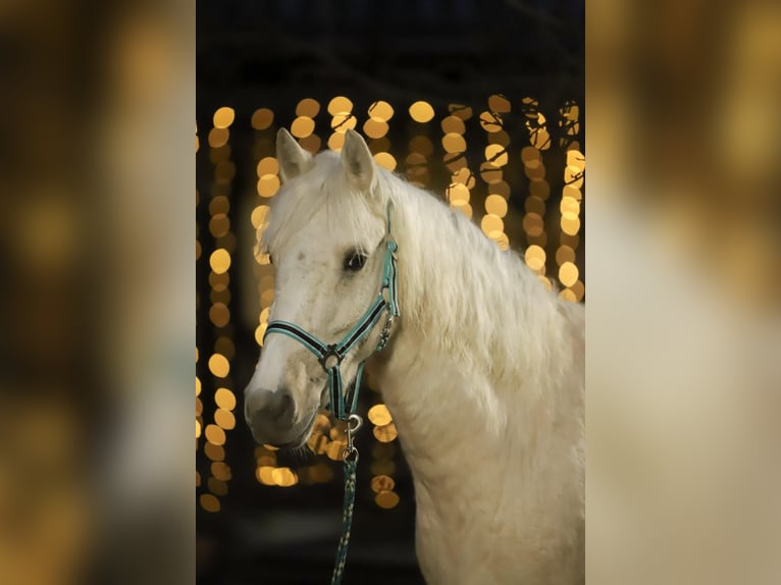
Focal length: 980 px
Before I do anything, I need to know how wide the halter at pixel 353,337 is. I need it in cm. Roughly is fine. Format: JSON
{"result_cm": 23}
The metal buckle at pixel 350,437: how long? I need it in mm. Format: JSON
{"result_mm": 100}
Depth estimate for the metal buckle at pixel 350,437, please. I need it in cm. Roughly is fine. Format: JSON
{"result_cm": 210}
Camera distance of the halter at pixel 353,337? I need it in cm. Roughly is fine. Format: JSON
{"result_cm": 199}
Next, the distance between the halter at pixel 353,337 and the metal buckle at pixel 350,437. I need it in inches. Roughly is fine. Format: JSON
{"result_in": 10}
